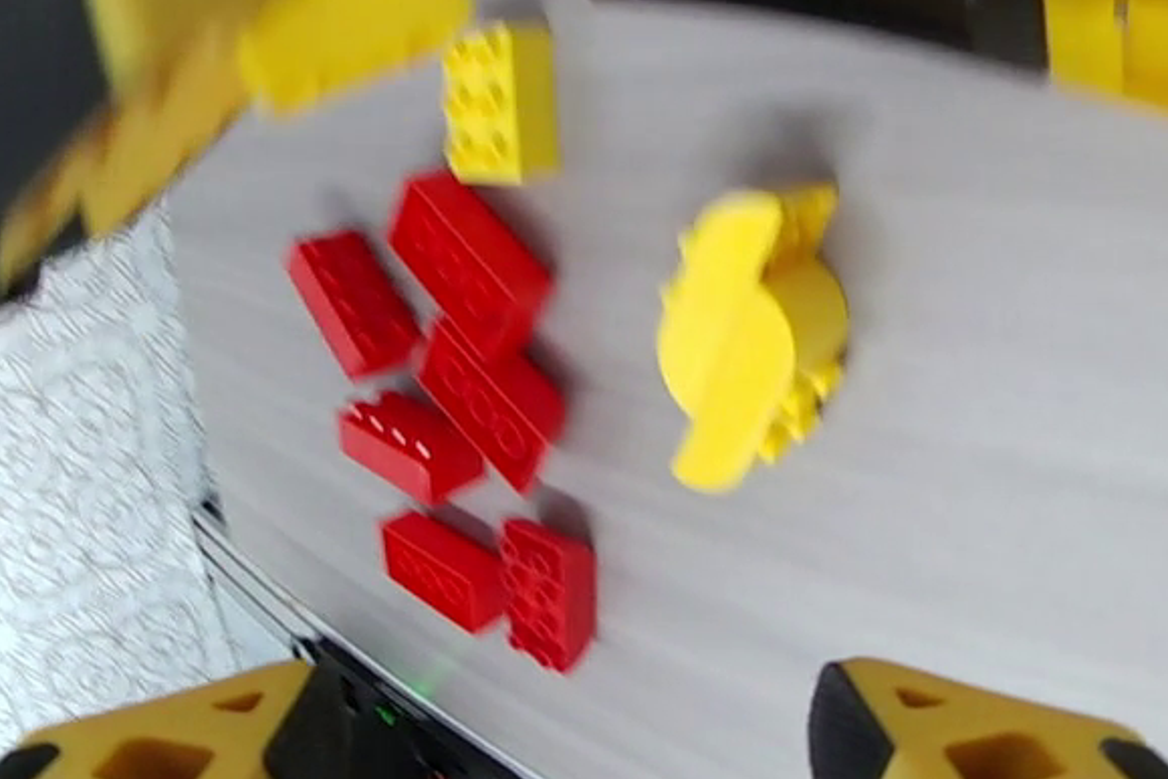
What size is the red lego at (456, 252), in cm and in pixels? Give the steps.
Actual span ≈ 6.7 cm
Edges: (402, 194), (529, 330)
Apparent span = √((529 - 402)² + (330 - 194)²) = 186 px
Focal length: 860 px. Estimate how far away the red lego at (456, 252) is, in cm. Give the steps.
Distance = focal length × actual span / apparent span = 860 × 6.7 / 186 = 31.0 cm
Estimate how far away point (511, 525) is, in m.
0.311
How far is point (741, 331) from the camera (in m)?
0.205
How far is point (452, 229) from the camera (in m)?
0.284
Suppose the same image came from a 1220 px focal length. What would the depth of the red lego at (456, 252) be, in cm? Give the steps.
Distance = focal length × actual span / apparent span = 1220 × 6.7 / 186 = 43.9 cm
